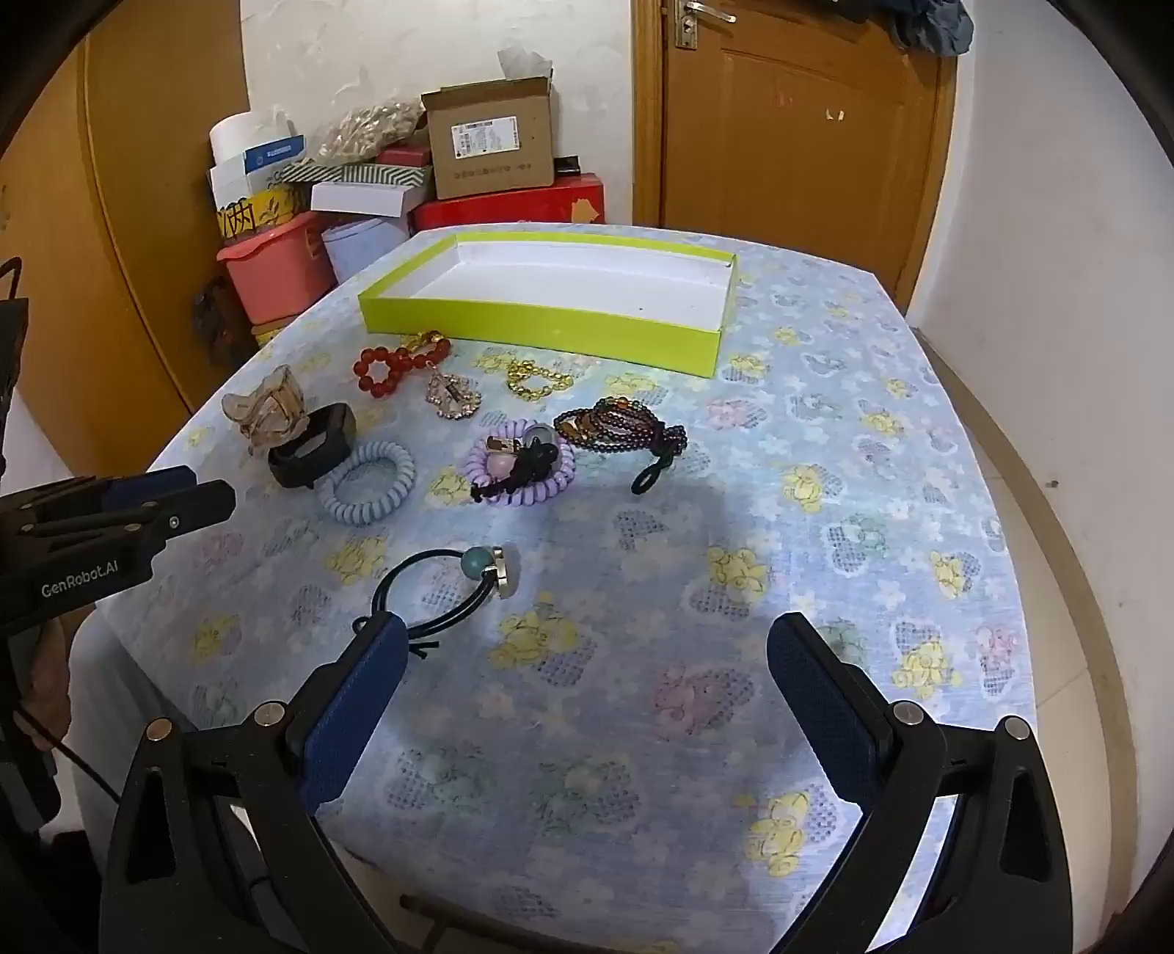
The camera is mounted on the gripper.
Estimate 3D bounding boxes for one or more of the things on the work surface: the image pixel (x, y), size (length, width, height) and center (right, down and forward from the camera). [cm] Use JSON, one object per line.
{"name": "black cord bracelet", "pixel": [535, 462], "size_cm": [4.1, 1.5, 1.9], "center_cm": [-3.0, 0.2, 19.9]}

